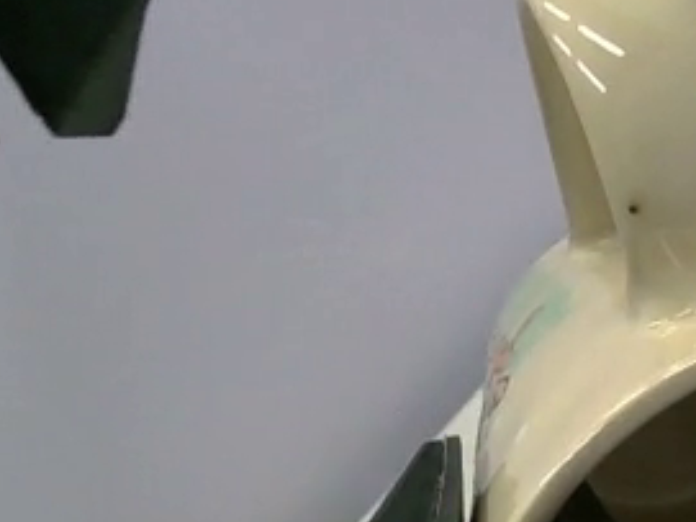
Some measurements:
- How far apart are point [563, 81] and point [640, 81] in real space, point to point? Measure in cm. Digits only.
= 1.6
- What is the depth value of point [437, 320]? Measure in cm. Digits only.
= 86.4
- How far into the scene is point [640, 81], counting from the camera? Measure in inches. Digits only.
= 4.3
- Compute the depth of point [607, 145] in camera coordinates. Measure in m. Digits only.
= 0.109
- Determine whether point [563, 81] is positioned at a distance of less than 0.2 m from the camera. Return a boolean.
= True
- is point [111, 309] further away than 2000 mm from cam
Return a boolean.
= False
